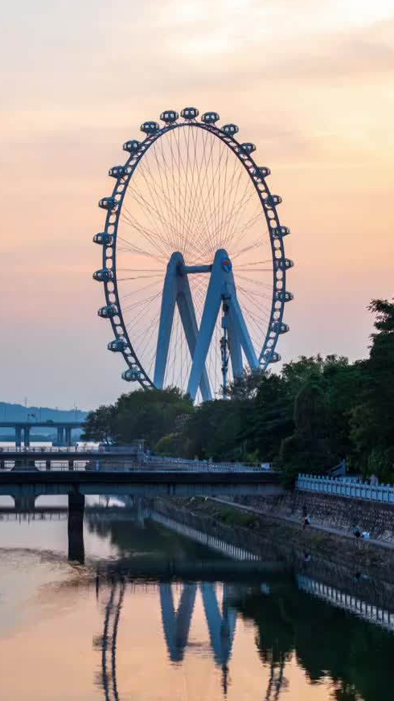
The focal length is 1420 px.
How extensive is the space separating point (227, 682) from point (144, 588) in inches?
843

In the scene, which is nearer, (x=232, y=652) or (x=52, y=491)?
(x=232, y=652)

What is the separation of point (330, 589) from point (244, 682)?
761 inches

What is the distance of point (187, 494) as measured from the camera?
257 feet

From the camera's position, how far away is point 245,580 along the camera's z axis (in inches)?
2513

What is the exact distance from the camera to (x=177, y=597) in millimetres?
58541

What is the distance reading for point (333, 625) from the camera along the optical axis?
164ft

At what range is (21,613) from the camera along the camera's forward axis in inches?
2036

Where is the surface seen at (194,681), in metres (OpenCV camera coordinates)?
(-0.06, 9.43, 40.06)

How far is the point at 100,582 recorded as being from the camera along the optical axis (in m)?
63.0

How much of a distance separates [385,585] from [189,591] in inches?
335

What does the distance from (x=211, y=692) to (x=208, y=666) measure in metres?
4.28

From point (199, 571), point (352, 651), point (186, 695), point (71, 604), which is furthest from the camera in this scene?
point (199, 571)

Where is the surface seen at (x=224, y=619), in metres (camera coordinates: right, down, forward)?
(1.04, 10.08, 52.80)

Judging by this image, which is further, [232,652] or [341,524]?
[341,524]

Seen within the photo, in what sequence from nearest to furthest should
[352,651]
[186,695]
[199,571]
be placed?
1. [186,695]
2. [352,651]
3. [199,571]

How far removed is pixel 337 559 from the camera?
67.0m

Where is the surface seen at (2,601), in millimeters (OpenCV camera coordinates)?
(-7610, 9803, 54924)

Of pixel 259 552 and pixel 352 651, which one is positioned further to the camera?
pixel 259 552

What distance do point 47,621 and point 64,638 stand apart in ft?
11.1

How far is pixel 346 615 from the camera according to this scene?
169ft

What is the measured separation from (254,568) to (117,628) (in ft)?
62.1

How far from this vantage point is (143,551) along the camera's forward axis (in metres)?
78.9
